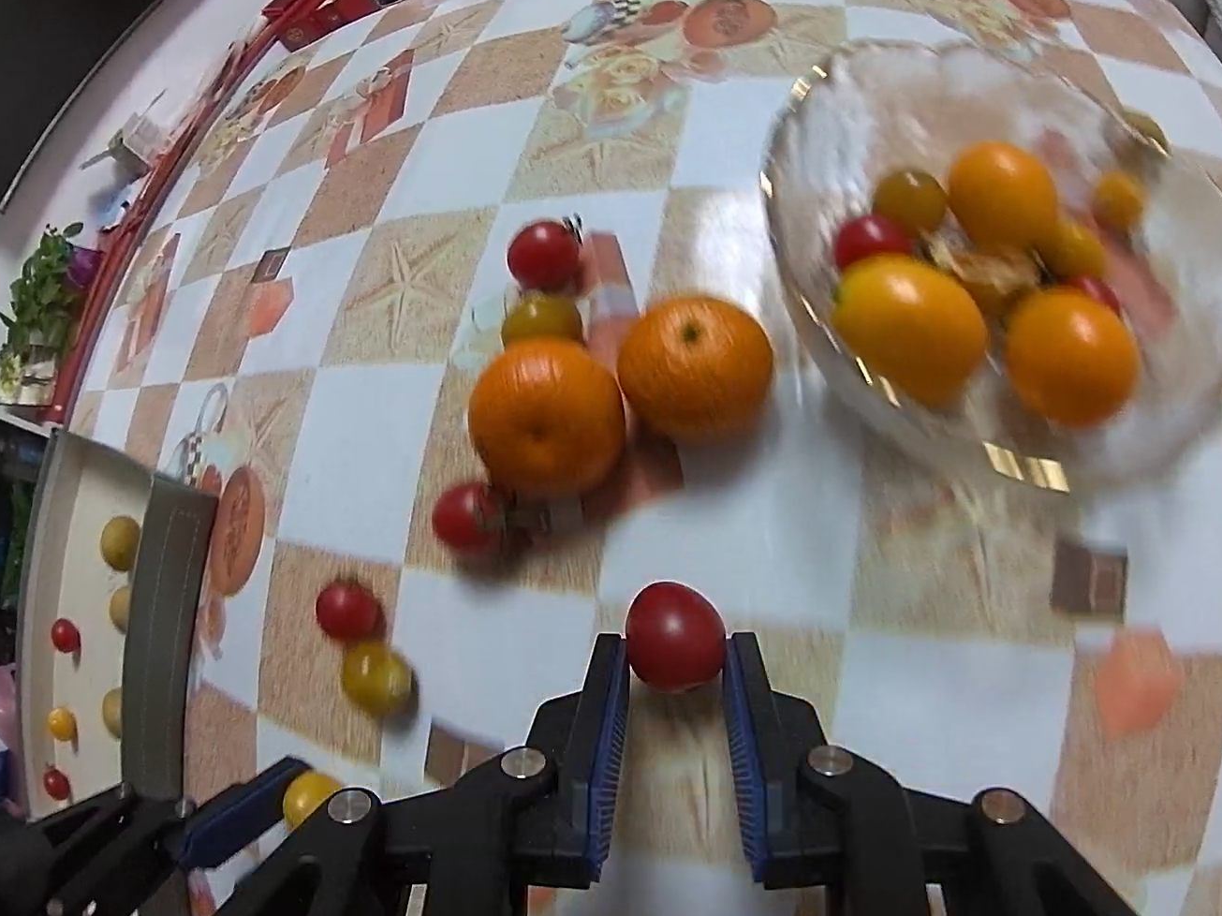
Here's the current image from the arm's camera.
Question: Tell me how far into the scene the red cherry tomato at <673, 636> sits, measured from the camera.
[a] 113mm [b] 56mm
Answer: a

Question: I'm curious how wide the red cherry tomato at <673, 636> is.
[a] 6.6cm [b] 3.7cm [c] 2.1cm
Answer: c

